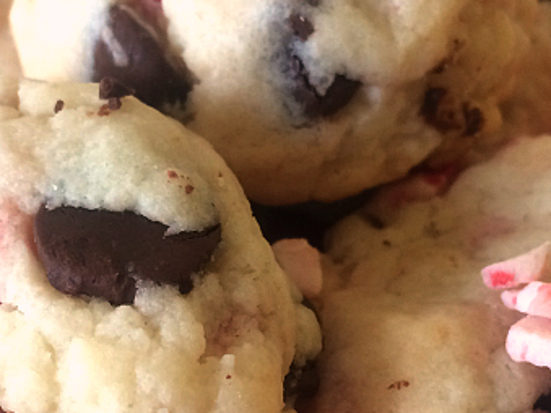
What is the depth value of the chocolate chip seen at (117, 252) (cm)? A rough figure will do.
13

